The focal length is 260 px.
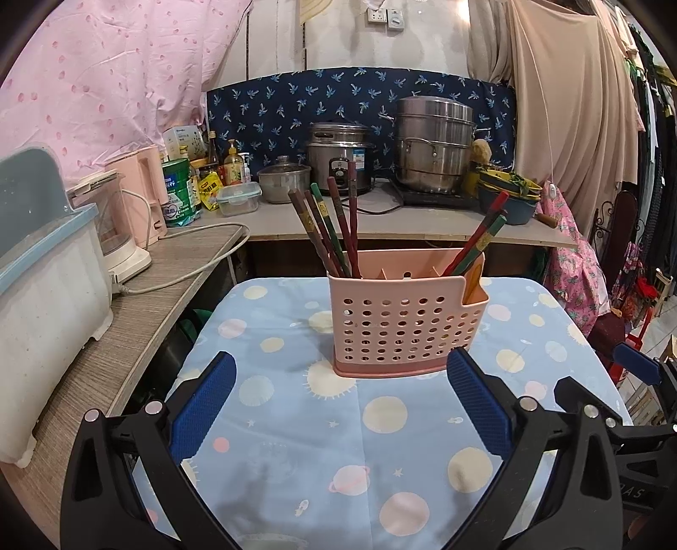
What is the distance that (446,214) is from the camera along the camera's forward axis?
75.5 cm

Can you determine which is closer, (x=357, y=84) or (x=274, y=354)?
(x=274, y=354)

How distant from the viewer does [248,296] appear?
468 millimetres

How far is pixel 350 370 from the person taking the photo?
1.025ft

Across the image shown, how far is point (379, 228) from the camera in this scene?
0.642 m

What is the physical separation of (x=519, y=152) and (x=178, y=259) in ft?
4.331

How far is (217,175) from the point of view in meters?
0.853

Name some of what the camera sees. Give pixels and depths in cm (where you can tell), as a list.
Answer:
- blue tablecloth (339, 432): 24.6 cm
- white bin (47, 305)
- pink perforated utensil holder (406, 317): 26.2 cm
- rice cooker (339, 152): 80.6 cm
- steel steamer pot (436, 148): 69.6 cm
- counter (381, 220): 69.3 cm

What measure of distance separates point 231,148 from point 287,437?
3.299ft

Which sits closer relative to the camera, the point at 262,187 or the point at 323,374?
the point at 323,374

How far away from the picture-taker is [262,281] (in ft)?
1.691

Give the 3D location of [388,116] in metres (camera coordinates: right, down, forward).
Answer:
(0.209, -0.675, 0.955)

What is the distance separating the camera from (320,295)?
0.466 metres

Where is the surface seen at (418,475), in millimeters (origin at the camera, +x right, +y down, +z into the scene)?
(79, 201, 193)

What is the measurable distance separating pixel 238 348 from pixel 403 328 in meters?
0.239

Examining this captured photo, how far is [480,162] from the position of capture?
83.2 cm

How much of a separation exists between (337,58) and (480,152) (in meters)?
0.776
